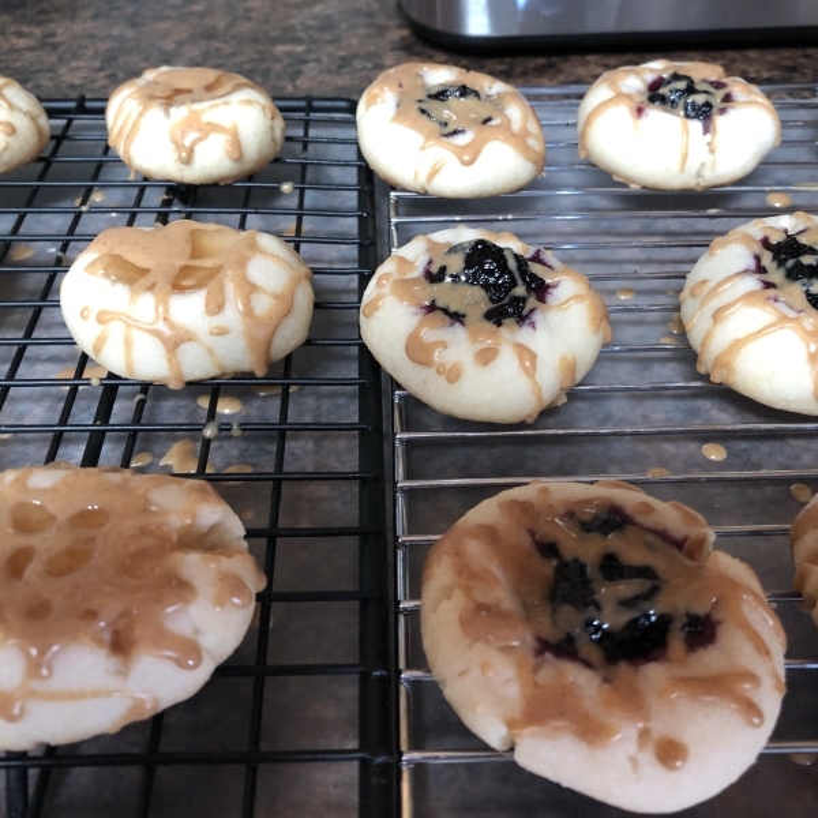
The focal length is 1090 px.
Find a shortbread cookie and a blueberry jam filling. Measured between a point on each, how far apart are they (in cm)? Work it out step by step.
Shortbread cookie: pixel (604, 642), depth ≈ 18.5 cm
Blueberry jam filling: pixel (612, 601), depth ≈ 18.8 cm
Gap across the image ≈ 0.7 cm
Depth gap = 18.8 - 18.5 = 0.3 cm
Total distance = √(gap across the image² + depth gap²) = √(0.7² + 0.3²) = 0.8 cm
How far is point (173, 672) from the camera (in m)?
0.181
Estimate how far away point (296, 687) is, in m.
0.202
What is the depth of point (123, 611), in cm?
18.1
